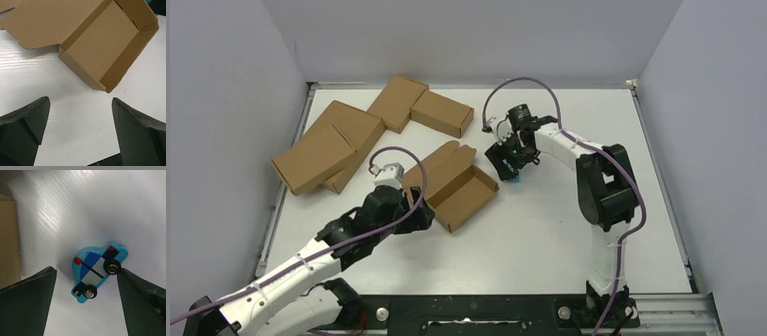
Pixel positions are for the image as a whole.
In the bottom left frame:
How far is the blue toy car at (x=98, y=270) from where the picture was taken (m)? roughly 0.138 m
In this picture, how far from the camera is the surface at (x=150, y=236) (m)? roughly 0.137 m
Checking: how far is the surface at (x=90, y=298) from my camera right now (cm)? roughly 14.5 cm
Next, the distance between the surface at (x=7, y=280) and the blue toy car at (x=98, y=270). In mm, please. roughly 91 mm
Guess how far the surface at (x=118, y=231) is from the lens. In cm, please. roughly 13.8 cm
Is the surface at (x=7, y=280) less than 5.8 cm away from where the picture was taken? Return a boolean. false
